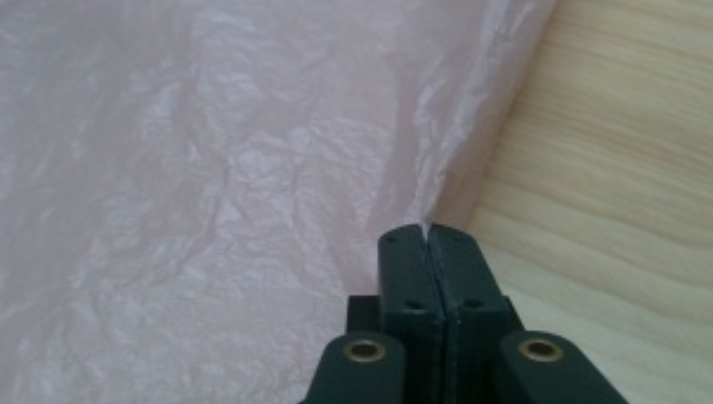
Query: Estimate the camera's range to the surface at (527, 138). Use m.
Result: Close to 0.140 m.
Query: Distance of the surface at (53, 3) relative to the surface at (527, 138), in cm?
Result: I'd say 20.5 cm.
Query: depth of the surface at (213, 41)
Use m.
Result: 0.197 m.
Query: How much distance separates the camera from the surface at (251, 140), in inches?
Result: Roughly 6.8 in.
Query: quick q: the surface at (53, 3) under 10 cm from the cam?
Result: no
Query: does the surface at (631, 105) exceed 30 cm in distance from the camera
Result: no
